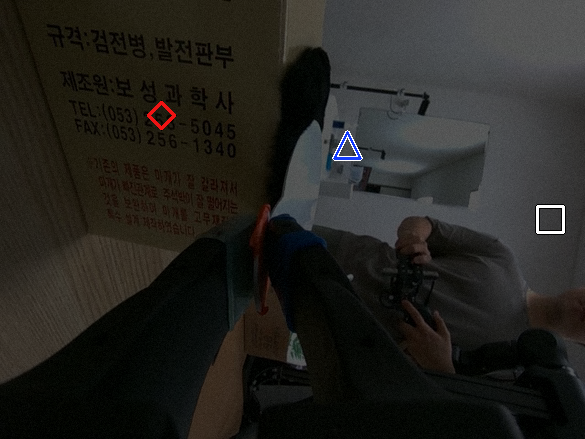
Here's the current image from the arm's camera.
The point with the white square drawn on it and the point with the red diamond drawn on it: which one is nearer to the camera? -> the point with the red diamond drawn on it
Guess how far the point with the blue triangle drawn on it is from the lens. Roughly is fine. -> 2549 millimeters
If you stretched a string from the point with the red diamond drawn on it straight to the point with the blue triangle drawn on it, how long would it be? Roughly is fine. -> 2487 millimeters
